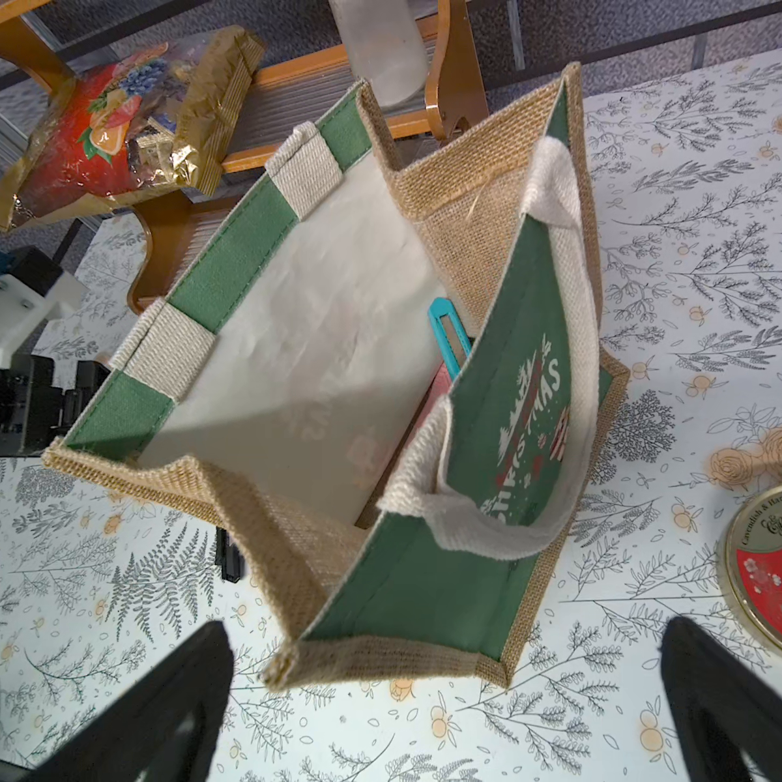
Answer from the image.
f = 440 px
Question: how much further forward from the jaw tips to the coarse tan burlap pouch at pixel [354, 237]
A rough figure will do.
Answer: Estimated 25cm.

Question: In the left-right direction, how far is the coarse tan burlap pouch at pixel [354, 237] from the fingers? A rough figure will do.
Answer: Around 6cm to the left.

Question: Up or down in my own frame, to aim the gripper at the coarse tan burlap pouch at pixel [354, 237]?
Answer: You'd move up.

